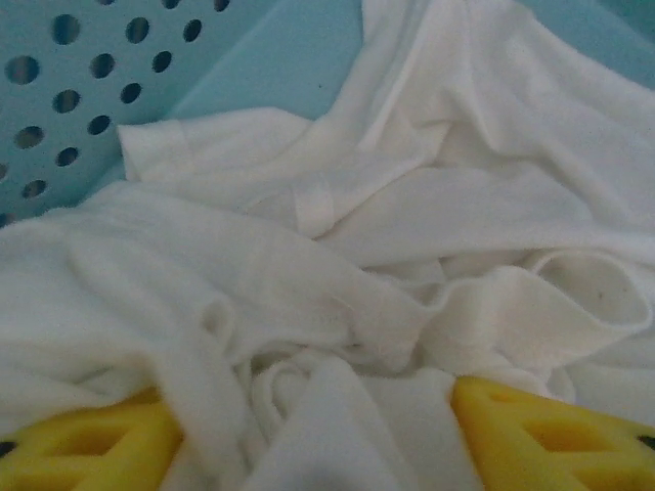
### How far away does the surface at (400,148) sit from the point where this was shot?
0.145 m

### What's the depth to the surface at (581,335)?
0.100 m

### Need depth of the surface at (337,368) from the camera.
0.068 m

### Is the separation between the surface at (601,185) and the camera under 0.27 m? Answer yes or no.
yes

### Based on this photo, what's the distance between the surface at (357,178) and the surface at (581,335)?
0.079 m

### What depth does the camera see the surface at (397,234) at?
0.124 m

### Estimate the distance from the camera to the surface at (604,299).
0.113 m

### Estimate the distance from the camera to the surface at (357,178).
0.136 m

